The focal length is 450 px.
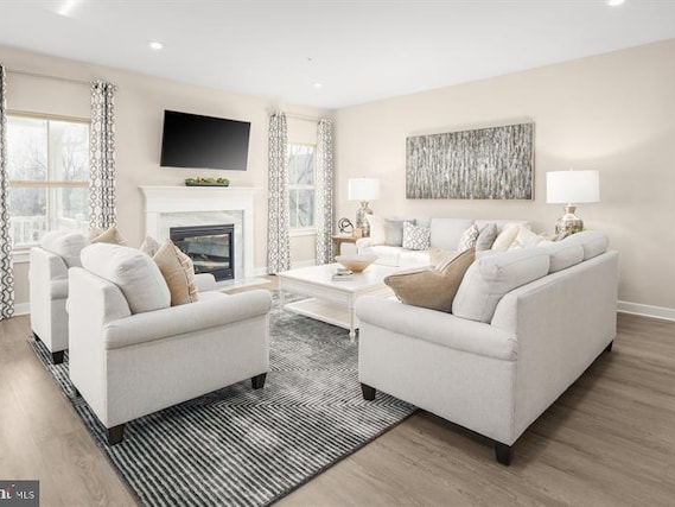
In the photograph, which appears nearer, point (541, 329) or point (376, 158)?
point (541, 329)

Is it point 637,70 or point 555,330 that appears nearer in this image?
point 555,330

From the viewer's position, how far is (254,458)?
6.71ft

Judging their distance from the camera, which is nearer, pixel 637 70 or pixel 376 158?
pixel 637 70

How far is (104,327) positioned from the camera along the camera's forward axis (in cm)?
208

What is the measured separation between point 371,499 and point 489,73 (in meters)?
4.98

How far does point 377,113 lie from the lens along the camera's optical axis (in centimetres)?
686

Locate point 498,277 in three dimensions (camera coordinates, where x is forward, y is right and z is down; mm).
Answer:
(2019, 728, 107)

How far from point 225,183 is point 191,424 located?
164 inches

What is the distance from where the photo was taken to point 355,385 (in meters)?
2.85

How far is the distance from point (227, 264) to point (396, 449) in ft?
15.2

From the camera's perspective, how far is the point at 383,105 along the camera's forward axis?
6.76 metres

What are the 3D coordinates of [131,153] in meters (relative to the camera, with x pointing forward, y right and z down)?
(5.27, -2.44, -1.18)

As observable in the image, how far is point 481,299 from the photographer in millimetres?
2069

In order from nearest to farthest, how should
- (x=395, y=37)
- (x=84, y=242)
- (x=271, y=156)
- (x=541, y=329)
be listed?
(x=541, y=329)
(x=84, y=242)
(x=395, y=37)
(x=271, y=156)

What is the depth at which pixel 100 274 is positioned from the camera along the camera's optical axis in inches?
91.5

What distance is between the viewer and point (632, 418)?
8.02 feet

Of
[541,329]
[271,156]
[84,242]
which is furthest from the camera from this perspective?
[271,156]

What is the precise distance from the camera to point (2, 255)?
14.1ft

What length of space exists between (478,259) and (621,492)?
110cm

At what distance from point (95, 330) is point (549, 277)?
2.31m

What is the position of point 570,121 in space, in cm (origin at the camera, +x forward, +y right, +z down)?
(491, 255, -144)

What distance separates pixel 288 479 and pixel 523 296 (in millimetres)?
1283
